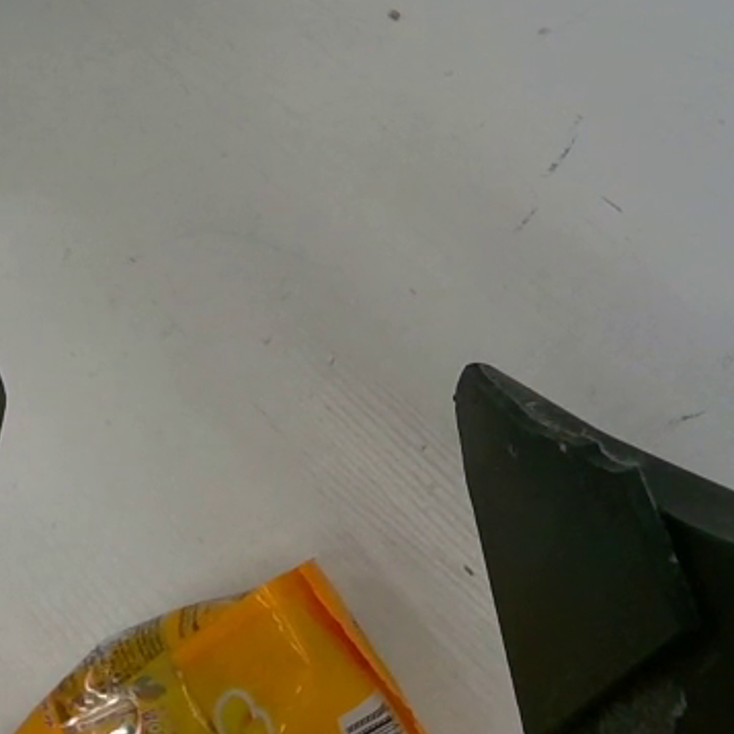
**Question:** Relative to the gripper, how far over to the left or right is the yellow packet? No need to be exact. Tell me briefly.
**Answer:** Should be 7 millimeters right.

